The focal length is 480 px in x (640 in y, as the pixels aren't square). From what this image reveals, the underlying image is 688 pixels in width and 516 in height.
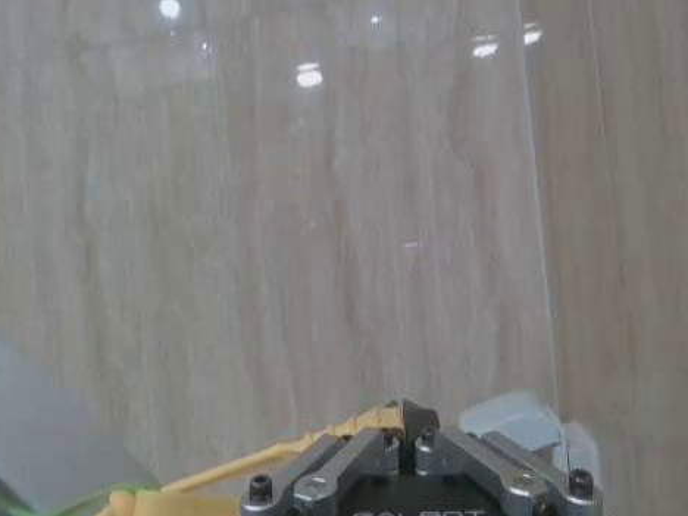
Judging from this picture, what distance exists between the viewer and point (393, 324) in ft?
2.416

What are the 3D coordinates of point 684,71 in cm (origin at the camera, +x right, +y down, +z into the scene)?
(23.9, -9.9, 31.5)

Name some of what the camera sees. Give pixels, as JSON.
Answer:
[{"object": "strap", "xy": [206, 482]}]

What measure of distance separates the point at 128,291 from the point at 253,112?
0.294m

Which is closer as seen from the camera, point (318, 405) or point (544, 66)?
point (544, 66)

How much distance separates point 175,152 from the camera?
786 mm

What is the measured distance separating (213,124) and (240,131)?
43mm

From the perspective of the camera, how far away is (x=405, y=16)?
73.7 cm

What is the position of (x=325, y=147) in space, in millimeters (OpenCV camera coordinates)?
(-27, -130, 755)

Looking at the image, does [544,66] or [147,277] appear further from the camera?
[147,277]

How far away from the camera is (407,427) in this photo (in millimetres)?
175

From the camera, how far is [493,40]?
28.29 inches

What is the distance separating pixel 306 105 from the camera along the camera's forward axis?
2.489 ft

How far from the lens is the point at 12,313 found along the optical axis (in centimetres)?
82.0

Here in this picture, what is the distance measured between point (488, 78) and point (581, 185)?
0.247 meters

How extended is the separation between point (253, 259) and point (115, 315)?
9.24 inches

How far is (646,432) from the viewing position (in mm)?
412
